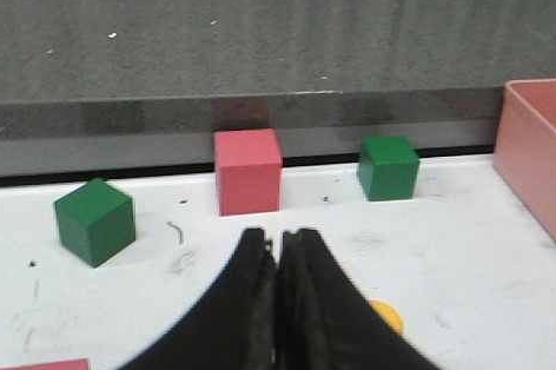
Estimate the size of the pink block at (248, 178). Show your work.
Physical size ≈ 8.1 cm
Edges: (246, 131), (251, 212)
Apparent size = √((251 − 246)² + (212 − 131)²) = 81 px
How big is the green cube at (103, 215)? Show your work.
Physical size ≈ 7.4 cm
Edges: (62, 243), (130, 197)
Apparent size = √((130 − 62)² + (243 − 197)²) = 82 px
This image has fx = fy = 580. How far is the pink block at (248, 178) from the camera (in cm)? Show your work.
Distance from the camera = focal length × physical size ÷ apparent size = 580 × 8.1 ÷ 81 = 58.0 cm
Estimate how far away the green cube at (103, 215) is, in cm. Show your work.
Distance from the camera = focal length × physical size ÷ apparent size = 580 × 7.4 ÷ 82 = 52.3 cm
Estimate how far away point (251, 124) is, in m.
0.604
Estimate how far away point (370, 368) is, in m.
0.068
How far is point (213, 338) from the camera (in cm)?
7.4
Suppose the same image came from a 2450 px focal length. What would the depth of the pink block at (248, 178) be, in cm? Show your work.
Distance from the camera = focal length × physical size ÷ apparent size = 2450 × 8.1 ÷ 81 = 245.0 cm
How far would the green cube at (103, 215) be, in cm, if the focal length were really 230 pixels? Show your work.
Distance from the camera = focal length × physical size ÷ apparent size = 230 × 7.4 ÷ 82 = 20.8 cm
